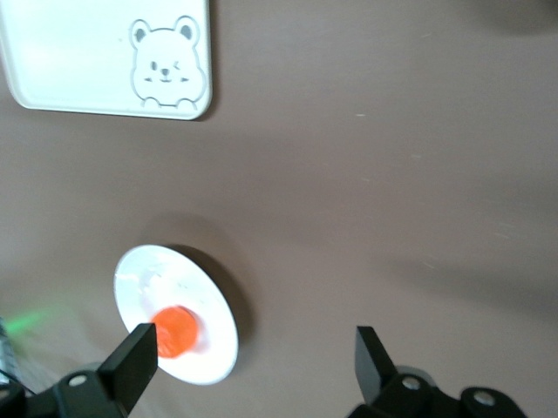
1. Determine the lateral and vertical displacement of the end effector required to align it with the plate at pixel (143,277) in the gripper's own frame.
left: 201mm, then down: 86mm
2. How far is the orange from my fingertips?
about 366mm
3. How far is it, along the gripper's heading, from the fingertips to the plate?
about 355mm
